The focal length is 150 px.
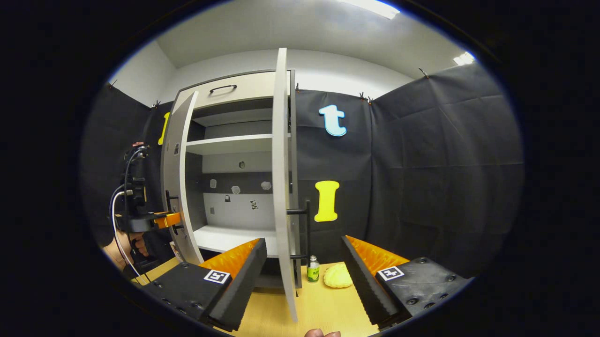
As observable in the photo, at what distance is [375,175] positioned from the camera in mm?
461

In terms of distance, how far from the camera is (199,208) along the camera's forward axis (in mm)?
301

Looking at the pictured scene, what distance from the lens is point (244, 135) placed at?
342 mm

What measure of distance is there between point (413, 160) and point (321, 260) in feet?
1.544

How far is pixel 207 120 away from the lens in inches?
11.29

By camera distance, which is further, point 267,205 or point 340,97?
point 340,97

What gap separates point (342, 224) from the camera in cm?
45.2

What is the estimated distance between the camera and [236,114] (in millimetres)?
281

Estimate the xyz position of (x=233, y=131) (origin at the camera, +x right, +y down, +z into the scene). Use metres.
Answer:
(-0.171, -0.116, 0.340)

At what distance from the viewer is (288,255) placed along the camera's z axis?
0.278 feet

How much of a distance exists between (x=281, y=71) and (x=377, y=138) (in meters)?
0.474

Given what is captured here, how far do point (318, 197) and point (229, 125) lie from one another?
1.133ft

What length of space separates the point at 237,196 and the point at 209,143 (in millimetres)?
169

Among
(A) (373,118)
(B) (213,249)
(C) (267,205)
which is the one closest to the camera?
(B) (213,249)

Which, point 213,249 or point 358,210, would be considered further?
point 358,210

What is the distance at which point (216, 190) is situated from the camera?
33.2cm

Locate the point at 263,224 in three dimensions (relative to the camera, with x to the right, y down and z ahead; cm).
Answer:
(-9.2, 14.6, 33.8)

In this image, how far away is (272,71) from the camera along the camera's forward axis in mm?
215

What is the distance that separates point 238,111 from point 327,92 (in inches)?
15.19

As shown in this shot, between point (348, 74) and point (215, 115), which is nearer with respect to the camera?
point (215, 115)

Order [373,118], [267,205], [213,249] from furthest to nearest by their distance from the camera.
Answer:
[373,118] → [267,205] → [213,249]

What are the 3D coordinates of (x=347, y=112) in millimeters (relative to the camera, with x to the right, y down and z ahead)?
(167, -246, 486)

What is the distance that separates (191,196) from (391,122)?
63.0 cm
